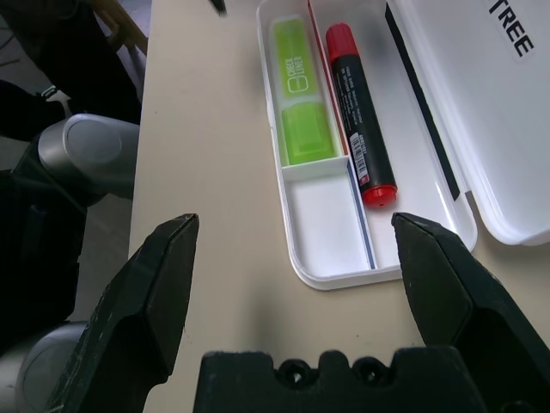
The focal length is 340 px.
Q: Tell me if the red-and-black marker at (361,120) is nearer to the camera than 30 cm. Write 1 for yes and 0 for no.
A: 1
Q: Work out how much farther point (97,128) lies from the camera than point (349,148) does.
A: 20.0 cm
Q: The green marker at (301,95) — depth?
A: 19.4 cm
Q: Point (37,106) and point (125,330): which is further from the camera?
A: point (37,106)
Q: Kindly provide the distance between the green marker at (301,95) and the red-and-black marker at (361,120).
A: 3.8 cm
Q: Is point (498,122) more than 7 cm from where the picture was taken? Write 1 for yes and 0 for no.
A: 1
